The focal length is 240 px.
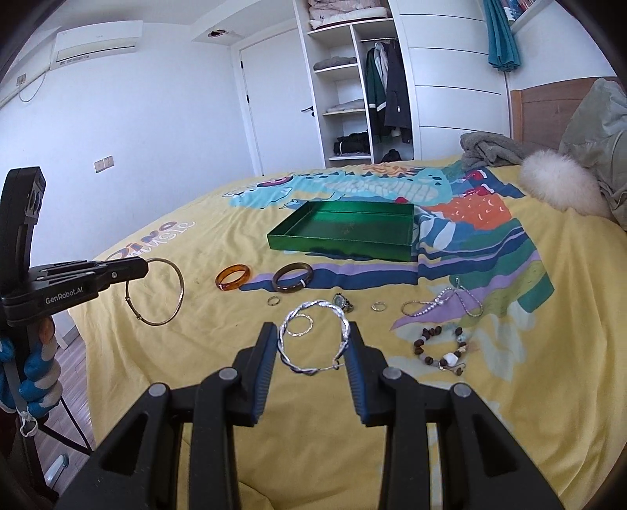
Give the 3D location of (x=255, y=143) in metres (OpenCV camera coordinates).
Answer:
(-0.644, -1.421, 2.542)

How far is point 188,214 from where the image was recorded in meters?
0.962

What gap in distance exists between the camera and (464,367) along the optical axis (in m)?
0.211

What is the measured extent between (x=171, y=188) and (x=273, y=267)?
1.885m

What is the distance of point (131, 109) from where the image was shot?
48.46 inches

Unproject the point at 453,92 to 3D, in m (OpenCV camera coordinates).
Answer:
(0.951, -1.135, 1.069)

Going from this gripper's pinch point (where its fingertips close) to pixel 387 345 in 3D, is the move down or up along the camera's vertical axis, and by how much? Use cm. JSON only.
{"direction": "down", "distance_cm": 6.0}

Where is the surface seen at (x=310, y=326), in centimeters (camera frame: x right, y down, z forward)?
(0.0, 8.7, 32.8)

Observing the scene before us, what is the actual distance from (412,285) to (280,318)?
8.28 inches

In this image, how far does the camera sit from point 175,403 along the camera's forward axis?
60 millimetres

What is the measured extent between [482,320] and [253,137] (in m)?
2.882

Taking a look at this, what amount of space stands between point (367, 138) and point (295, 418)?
6.238 feet

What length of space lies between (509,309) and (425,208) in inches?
16.22

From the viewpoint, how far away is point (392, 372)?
7.3cm

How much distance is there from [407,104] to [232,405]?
5.943ft

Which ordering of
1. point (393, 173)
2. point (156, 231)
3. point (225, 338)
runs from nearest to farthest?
1. point (225, 338)
2. point (156, 231)
3. point (393, 173)

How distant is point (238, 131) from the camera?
240.5 centimetres

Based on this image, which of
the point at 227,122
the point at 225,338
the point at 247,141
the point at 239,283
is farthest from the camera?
the point at 247,141

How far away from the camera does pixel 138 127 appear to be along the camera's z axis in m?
1.345

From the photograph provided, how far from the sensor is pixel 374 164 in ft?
3.960

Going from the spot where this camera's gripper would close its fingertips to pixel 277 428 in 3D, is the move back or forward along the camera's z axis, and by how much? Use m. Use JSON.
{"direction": "forward", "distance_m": 0.074}

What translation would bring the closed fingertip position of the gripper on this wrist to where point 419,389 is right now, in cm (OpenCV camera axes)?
(3.4, 0.3, -6.6)

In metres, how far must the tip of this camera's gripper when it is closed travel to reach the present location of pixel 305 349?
0.180

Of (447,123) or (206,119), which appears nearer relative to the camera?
(447,123)

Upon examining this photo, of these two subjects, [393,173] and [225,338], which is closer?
[225,338]

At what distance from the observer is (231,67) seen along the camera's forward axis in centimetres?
200.6

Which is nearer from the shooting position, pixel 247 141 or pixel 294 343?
pixel 294 343
